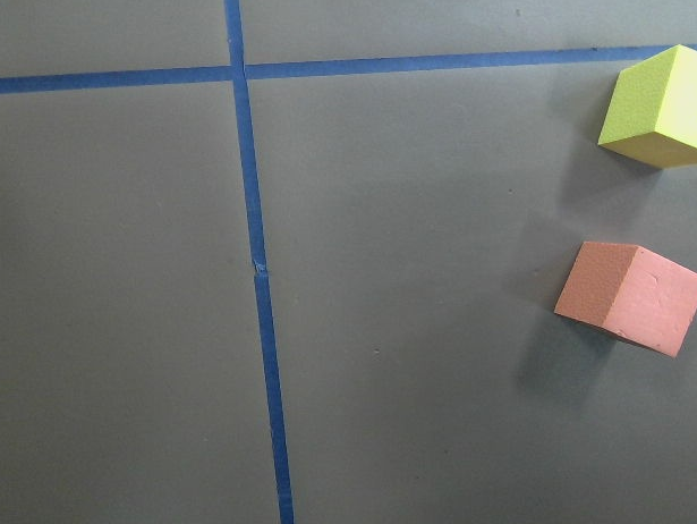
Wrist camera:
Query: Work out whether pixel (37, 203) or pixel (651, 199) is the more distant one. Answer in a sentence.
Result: The more distant is pixel (651, 199).
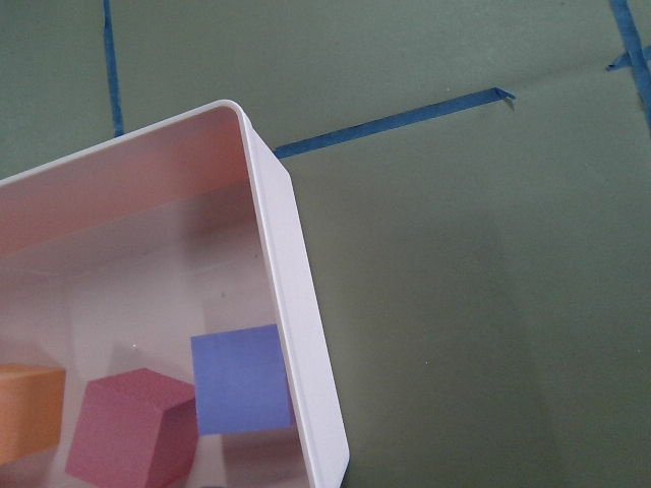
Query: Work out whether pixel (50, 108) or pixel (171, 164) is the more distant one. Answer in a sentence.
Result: The more distant is pixel (50, 108).
